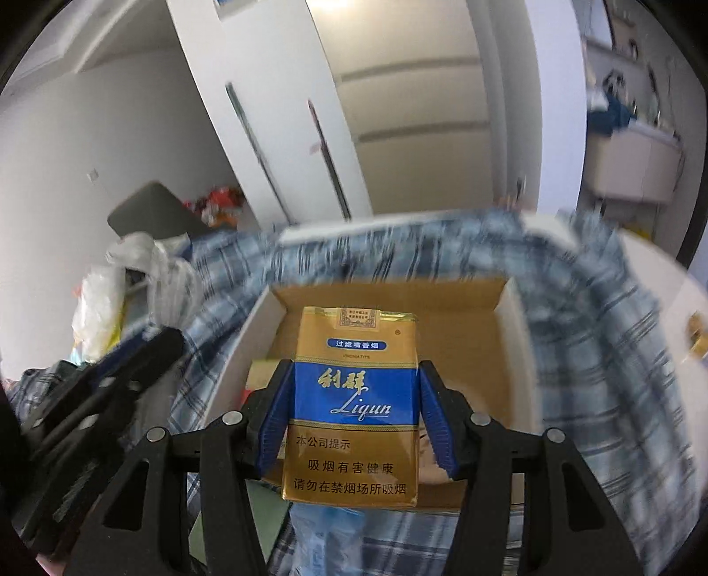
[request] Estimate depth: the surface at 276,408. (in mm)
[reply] 85 mm
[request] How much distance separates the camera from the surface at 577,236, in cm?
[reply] 27.2 cm
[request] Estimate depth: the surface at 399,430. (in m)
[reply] 0.096 m
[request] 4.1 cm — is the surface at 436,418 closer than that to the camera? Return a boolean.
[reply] false
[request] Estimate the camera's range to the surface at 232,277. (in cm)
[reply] 37.4 cm
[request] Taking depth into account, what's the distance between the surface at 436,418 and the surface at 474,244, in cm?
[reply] 26.9 cm
